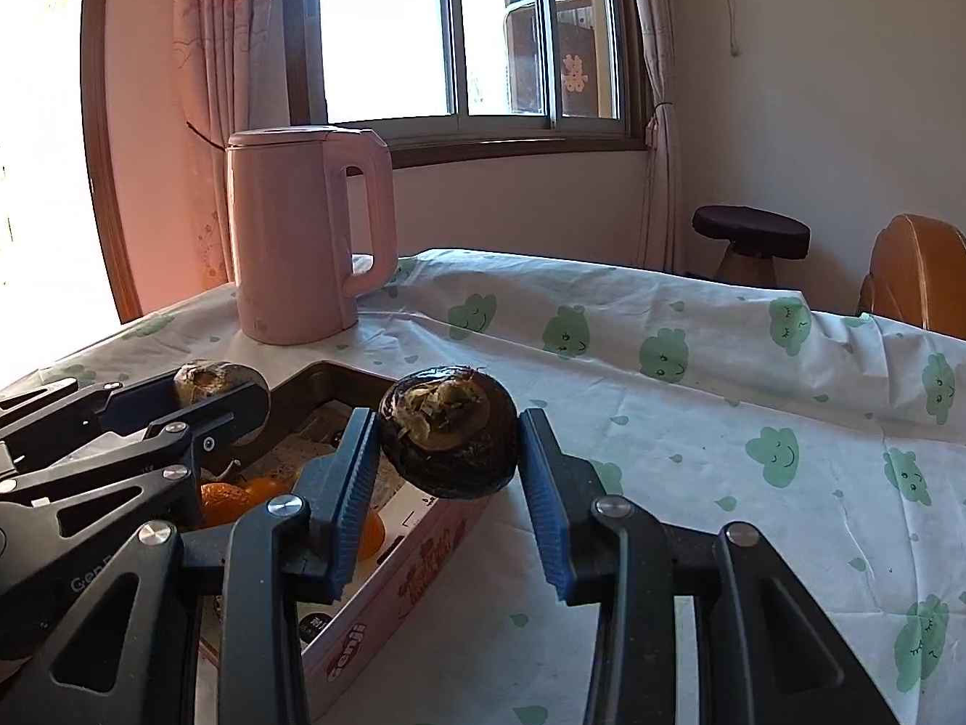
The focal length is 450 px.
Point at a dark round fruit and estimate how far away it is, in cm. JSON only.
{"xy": [451, 434], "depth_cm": 10.3}
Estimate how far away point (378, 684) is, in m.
0.137
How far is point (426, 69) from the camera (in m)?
1.355
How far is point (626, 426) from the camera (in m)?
0.290
